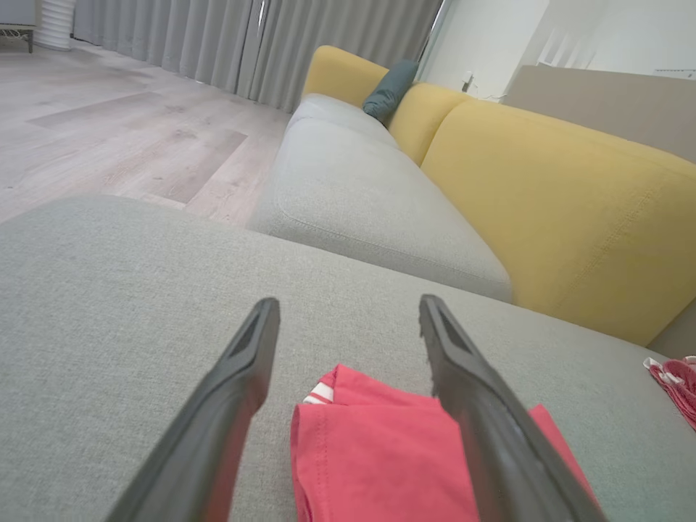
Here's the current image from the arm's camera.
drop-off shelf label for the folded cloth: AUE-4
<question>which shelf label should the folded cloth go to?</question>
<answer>AUE-4</answer>
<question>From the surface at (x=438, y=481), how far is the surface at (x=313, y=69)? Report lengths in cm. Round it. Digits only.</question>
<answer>293</answer>
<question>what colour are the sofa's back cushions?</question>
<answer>they're yellow.</answer>
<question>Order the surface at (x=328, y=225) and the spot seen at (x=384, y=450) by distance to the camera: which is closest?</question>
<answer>spot seen at (x=384, y=450)</answer>
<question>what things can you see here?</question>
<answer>sofa, cushion, red cloth, curtains, wooden floor, gripper fingers</answer>
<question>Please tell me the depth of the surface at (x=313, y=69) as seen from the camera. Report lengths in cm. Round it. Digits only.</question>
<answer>266</answer>
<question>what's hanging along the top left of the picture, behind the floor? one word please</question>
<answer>curtains</answer>
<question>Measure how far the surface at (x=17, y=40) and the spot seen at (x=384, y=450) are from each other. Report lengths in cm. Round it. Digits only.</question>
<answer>361</answer>
